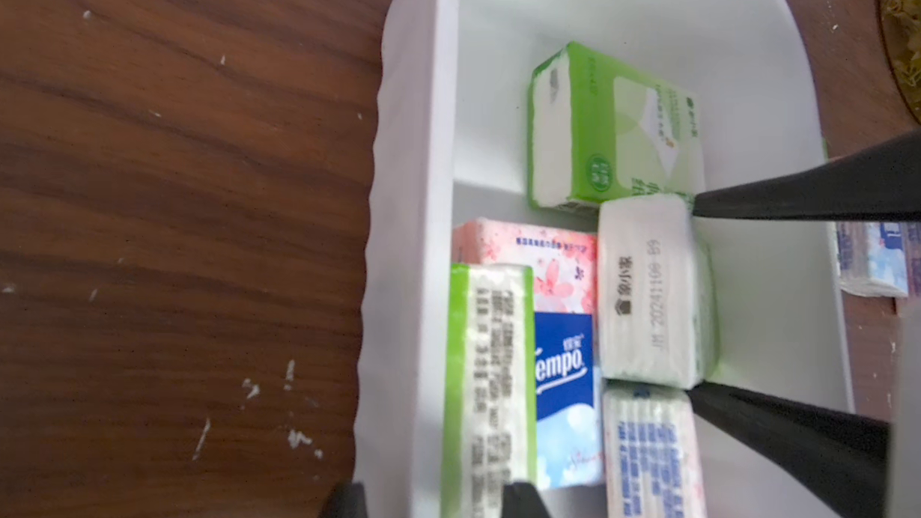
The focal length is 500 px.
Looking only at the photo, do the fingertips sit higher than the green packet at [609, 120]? no
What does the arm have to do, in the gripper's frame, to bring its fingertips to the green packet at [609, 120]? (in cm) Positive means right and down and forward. 5.7, -3.3, 10.7
